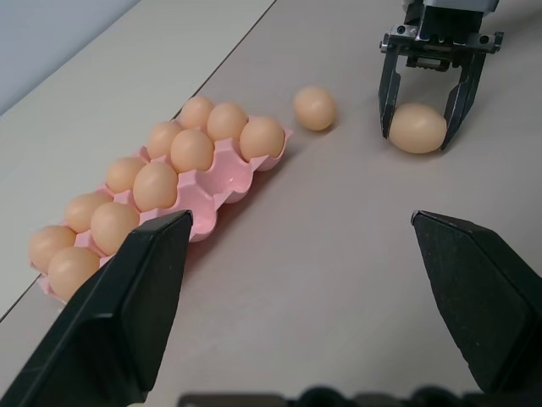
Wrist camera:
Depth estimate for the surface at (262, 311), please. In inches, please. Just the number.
9.1
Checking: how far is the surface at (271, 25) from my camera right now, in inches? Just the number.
19.1
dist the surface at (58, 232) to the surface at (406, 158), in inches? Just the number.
11.7
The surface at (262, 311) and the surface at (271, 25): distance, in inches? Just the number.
16.6
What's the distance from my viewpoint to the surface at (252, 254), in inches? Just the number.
10.3
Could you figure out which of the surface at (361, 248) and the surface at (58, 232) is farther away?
surface at (58, 232)
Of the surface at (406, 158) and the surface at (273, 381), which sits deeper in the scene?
surface at (406, 158)
